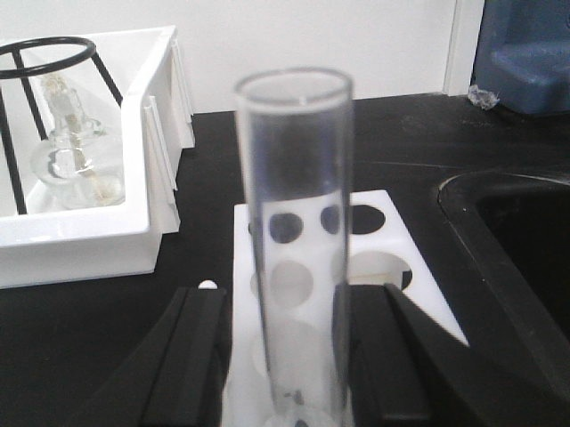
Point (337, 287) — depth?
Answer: approx. 0.088 meters
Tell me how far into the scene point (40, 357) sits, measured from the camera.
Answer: approx. 0.251 meters
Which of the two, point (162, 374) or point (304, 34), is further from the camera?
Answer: point (304, 34)
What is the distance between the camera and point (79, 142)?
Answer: approx. 0.340 meters
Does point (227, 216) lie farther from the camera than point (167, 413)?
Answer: yes
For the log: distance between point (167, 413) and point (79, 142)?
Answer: approx. 0.311 meters
